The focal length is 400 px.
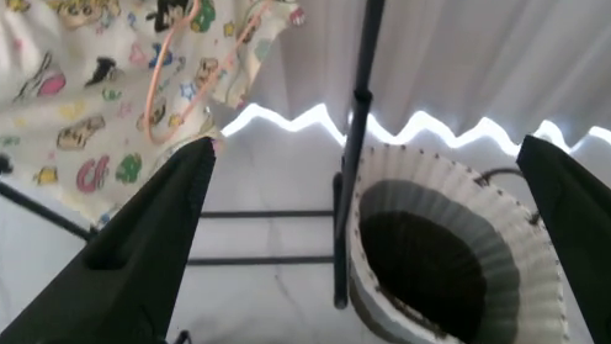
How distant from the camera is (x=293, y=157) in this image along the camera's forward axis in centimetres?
136.8

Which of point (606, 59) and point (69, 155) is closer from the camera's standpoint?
point (69, 155)

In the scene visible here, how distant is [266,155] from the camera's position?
4.496ft

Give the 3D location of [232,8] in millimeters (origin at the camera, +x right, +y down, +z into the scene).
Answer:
(-106, -239, 583)

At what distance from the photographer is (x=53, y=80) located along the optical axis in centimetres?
39.5

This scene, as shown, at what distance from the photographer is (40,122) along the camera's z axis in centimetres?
43.1

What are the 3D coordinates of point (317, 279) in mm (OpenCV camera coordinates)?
(37, 318, 1207)

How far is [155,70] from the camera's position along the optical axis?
0.518 meters

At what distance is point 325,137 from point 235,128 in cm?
31.3

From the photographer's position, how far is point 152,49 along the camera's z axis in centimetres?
49.2

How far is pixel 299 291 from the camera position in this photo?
1.193 m

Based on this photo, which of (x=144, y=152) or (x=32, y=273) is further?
(x=32, y=273)

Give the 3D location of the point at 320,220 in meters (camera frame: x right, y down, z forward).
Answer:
(0.051, 0.151, 1.280)

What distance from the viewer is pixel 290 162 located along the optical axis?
4.467ft

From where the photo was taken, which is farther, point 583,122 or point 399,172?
point 583,122

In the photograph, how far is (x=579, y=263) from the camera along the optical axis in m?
0.159

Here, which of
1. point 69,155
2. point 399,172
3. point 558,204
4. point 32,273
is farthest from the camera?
point 32,273

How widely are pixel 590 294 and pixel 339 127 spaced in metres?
1.281

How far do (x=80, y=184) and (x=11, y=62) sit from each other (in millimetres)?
200

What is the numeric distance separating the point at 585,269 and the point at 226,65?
580 millimetres

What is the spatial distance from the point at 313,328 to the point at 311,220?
1.044ft

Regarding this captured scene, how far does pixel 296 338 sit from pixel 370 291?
0.446m

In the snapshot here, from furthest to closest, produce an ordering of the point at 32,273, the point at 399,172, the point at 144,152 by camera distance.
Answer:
the point at 32,273 → the point at 399,172 → the point at 144,152
